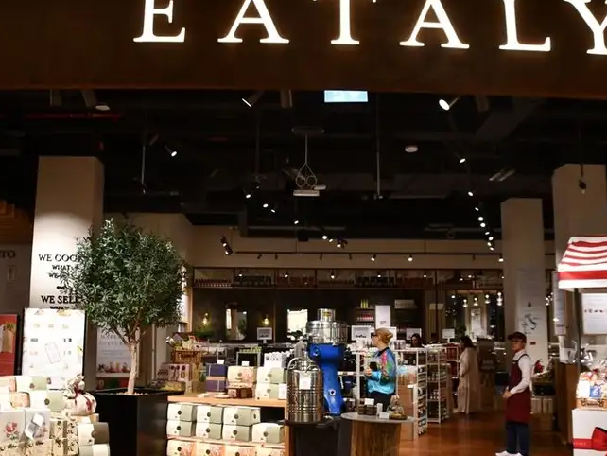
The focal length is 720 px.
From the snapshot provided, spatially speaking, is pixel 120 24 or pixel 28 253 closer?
pixel 120 24

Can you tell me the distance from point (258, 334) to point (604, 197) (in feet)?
30.1

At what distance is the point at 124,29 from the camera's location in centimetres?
295

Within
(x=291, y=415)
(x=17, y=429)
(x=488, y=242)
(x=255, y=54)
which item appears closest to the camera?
(x=255, y=54)

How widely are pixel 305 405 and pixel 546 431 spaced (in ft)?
20.3

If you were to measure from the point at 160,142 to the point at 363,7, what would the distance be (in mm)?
7779

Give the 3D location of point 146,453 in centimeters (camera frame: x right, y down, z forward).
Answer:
(-160, 230, 729)

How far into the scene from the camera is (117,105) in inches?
303

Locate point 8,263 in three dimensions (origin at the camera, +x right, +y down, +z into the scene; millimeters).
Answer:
(-5305, 640, 12998)

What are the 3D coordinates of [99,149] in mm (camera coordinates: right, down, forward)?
(-2714, -1050, 9645)

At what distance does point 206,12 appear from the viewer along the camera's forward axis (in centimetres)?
296

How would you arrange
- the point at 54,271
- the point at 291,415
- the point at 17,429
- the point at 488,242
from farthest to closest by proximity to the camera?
the point at 488,242 > the point at 54,271 > the point at 291,415 > the point at 17,429

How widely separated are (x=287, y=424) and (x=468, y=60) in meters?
4.60

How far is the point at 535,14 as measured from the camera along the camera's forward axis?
3.00 metres

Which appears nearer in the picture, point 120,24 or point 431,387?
point 120,24

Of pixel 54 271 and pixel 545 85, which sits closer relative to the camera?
pixel 545 85

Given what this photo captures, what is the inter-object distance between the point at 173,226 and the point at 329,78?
1248cm

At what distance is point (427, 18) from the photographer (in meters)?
2.97

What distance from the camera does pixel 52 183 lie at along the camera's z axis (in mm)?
9422

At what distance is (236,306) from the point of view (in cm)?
1773

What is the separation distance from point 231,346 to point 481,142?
6255 mm

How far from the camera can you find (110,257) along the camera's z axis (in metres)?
7.39

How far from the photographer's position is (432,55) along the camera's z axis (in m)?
2.93
